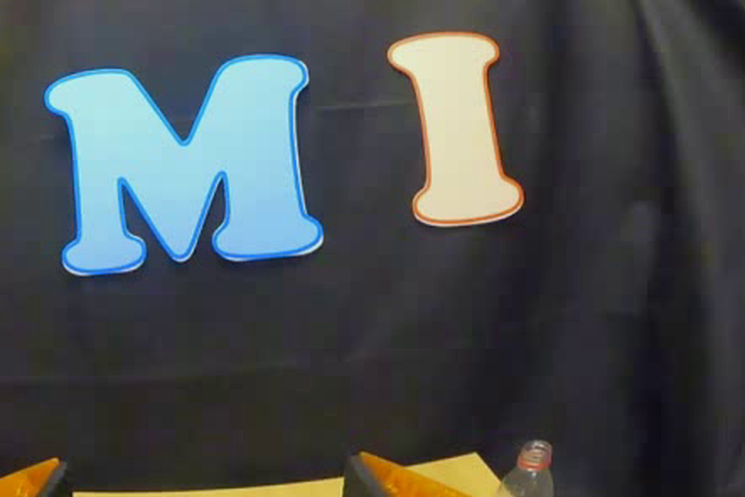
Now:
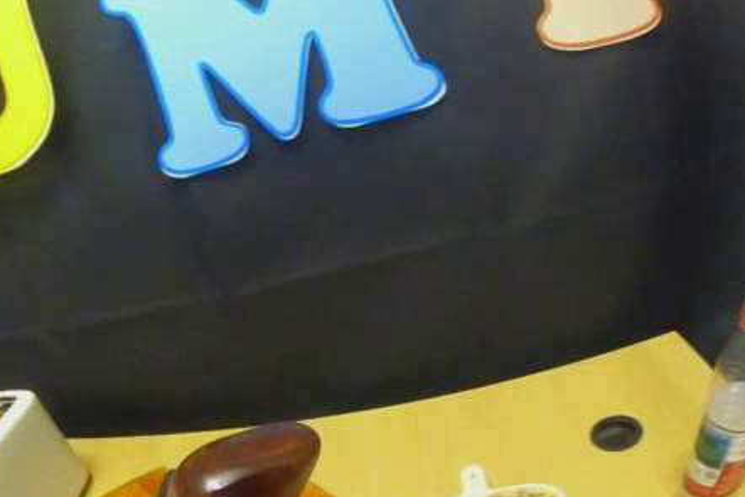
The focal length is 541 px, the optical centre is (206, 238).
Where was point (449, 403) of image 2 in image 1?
[275, 492]
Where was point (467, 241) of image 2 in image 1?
[310, 364]
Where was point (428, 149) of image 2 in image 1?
[296, 287]
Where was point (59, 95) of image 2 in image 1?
out of view
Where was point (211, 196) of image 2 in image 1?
[101, 294]
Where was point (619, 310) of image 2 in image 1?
[430, 433]
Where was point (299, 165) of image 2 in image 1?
[183, 283]
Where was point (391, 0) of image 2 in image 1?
[299, 157]
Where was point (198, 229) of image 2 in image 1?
[83, 320]
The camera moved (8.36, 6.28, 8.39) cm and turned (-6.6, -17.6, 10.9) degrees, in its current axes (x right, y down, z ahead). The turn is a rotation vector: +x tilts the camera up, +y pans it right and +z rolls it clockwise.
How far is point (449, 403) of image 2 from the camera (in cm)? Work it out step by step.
Match in image 1: (275, 492)
Lens distortion: too large to triangulate
Estimated depth ≈ 54.3 cm
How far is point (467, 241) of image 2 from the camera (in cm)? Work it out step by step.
Match in image 1: (310, 364)
Lens distortion: too large to triangulate
Estimated depth ≈ 57.0 cm
